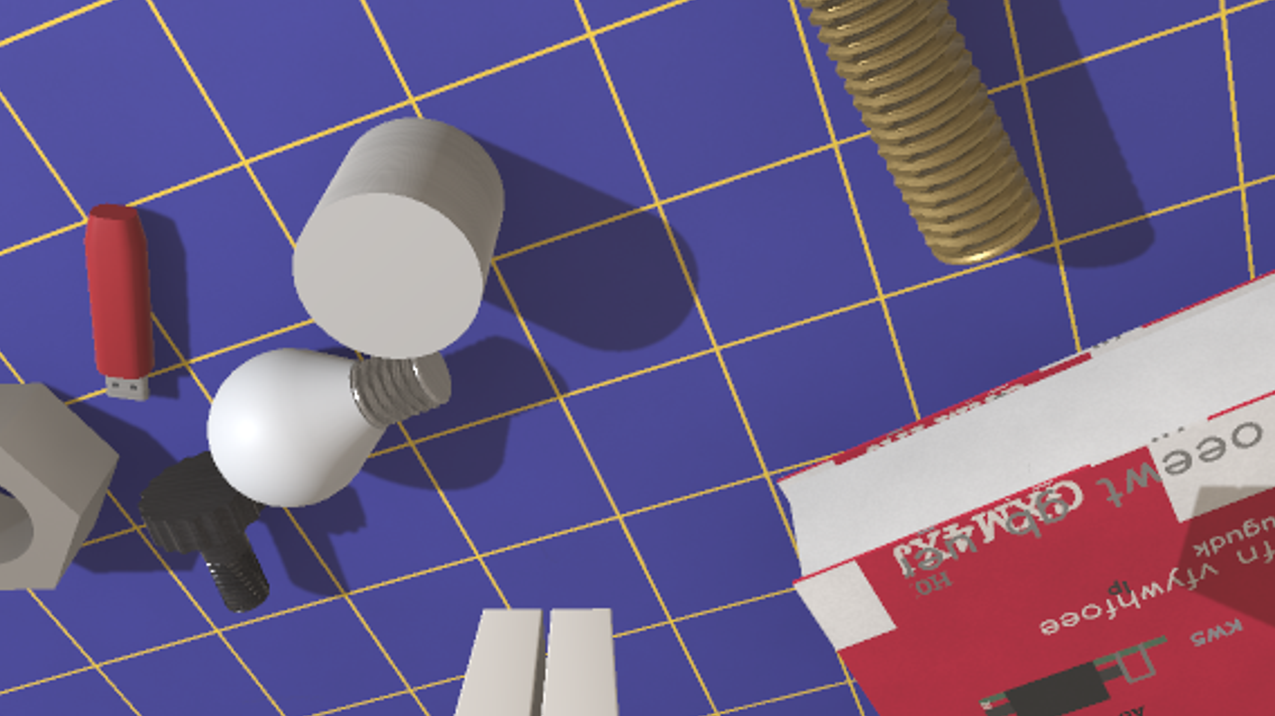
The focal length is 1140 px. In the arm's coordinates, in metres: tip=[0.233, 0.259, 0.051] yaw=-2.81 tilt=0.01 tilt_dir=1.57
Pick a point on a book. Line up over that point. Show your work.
Book: pixel (1123, 589)
Going straight down, the gripper lands at: (598, 187)
Error right in the picture ≈ 0.101 m
Error up in the picture ≈ -0.071 m
Picture right, in the arm's axes = (cos(yaw), sin(yaw)) = (cos(-2.81), sin(-2.81)) = (-0.946, -0.326)
Picture up, in the arm's axes = (-sin(yaw), cos(yaw)) = (0.326, -0.946)
Move = error right · picture right + error up · picture up = 0.101 · (-0.946, -0.326) + (-0.071) · (0.326, -0.946) = (-0.119, 0.034) m
New position = tip + move = (0.233, 0.259) + (-0.119, 0.034) = (0.114, 0.293) m
Distance to move = √((-0.119)² + 0.034²) = 0.124 m
Lined up to begin with (within 0.02 m)? 0.124 ≥ 0.02, so no
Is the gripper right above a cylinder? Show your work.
Cylinder: pixel (402, 241)
Going straight down, the gripper lands at: (598, 187)
Error right in the picture ≈ -0.030 m
Error up in the picture ≈ 0.006 m, ignoring height (the point only appears below the landing spot because of the viewpoint)
Picture right, in the arm's axes = (cos(yaw), sin(yaw)) = (cos(-2.81), sin(-2.81)) = (-0.946, -0.326)
Picture up, in the arm's axes = (-sin(yaw), cos(yaw)) = (0.326, -0.946)
Move = error right · picture right + error up · picture up = -0.030 · (-0.946, -0.326) + 0.006 · (0.326, -0.946) = (0.030, 0.004) m
New position = tip + move = (0.233, 0.259) + (0.030, 0.004) = (0.263, 0.263) m
Distance to move = √(0.030² + 0.004²) = 0.030 m
Lined up (within 0.02 m)? 0.030 ≥ 0.02, so no
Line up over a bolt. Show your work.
Bolt: pixel (878, 14)
Going straight down, the gripper lands at: (598, 187)
Error right in the picture ≈ 0.044 m
Error up in the picture ≈ 0.040 m
Picture right, in the arm's axes = (cos(yaw), sin(yaw)) = (cos(-2.81), sin(-2.81)) = (-0.946, -0.326)
Picture up, in the arm's axes = (-sin(yaw), cos(yaw)) = (0.326, -0.946)
Move = error right · picture right + error up · picture up = 0.044 · (-0.946, -0.326) + 0.040 · (0.326, -0.946) = (-0.029, -0.052) m
New position = tip + move = (0.233, 0.259) + (-0.029, -0.052) = (0.204, 0.207) m
Distance to move = √((-0.029)² + (-0.052)²) = 0.060 m
Lined up to begin with (within 0.02 m)? 0.060 ≥ 0.02, so no
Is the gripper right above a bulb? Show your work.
Bulb: pixel (313, 418)
Going straight down, the gripper lands at: (598, 187)
Error right in the picture ≈ -0.052 m
Error up in the picture ≈ -0.034 m
Picture right, in the arm's axes = (cos(yaw), sin(yaw)) = (cos(-2.81), sin(-2.81)) = (-0.946, -0.326)
Picture up, in the arm's axes = (-sin(yaw), cos(yaw)) = (0.326, -0.946)
Move = error right · picture right + error up · picture up = -0.052 · (-0.946, -0.326) + (-0.034) · (0.326, -0.946) = (0.038, 0.049) m
New position = tip + move = (0.233, 0.259) + (0.038, 0.049) = (0.271, 0.308) m
Distance to move = √(0.038² + 0.049²) = 0.062 m
Lined up (within 0.02 m)? 0.062 ≥ 0.02, so no
